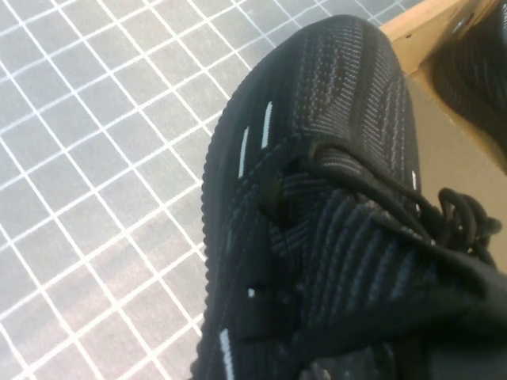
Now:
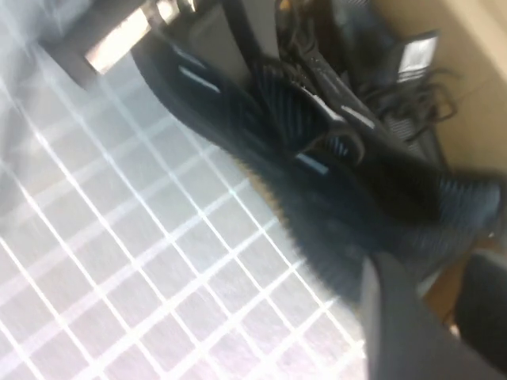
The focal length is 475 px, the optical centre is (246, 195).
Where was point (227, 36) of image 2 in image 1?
moved
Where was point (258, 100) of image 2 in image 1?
moved
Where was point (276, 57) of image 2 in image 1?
moved
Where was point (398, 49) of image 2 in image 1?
out of view
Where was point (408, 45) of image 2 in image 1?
out of view
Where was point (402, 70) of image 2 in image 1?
out of view
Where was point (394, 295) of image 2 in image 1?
on the gripper
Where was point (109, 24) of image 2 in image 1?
moved
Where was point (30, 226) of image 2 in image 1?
[191, 268]
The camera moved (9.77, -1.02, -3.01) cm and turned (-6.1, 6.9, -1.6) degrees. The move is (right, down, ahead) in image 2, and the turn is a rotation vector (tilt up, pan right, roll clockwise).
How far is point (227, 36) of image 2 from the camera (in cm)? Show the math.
Same point in image 1: it moved, so can't triangulate
Estimated depth ≈ 21.9 cm
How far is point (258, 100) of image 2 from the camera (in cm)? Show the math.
Same point in image 1: it moved, so can't triangulate
Estimated depth ≈ 22.7 cm
